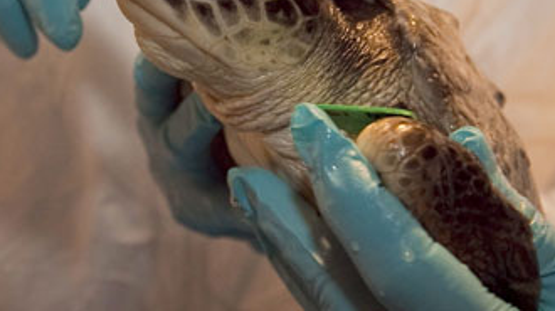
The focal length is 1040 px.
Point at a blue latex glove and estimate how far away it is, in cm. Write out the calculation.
Position in the image: (184, 155)
Endpoints: (140, 56), (221, 234)
Size in pixels = √((221 − 140)² + (234 − 56)²) = 196 px
True size ≈ 8.4 cm
Depth = focal length × true size / size in pixels = 1040 × 8.4 / 196 = 44.6 cm
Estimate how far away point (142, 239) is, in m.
0.48
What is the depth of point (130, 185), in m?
0.48
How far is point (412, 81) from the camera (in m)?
0.34
